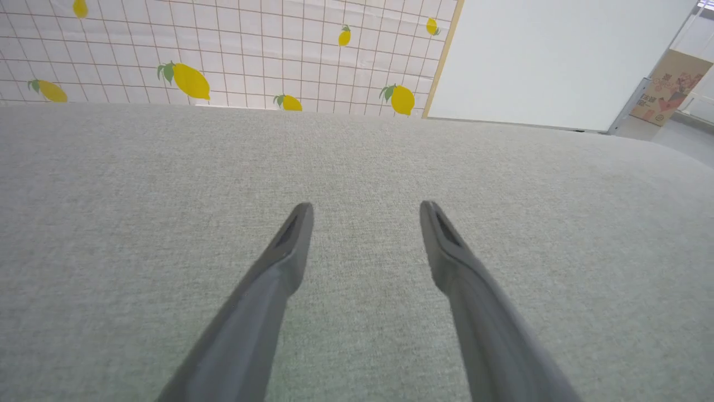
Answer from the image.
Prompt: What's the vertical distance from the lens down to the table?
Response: 12 centimetres

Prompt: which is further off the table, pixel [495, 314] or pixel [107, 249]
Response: pixel [495, 314]

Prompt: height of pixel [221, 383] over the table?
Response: 5 centimetres

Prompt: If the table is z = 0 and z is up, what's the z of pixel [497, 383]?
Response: 6 centimetres

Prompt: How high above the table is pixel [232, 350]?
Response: 5 centimetres

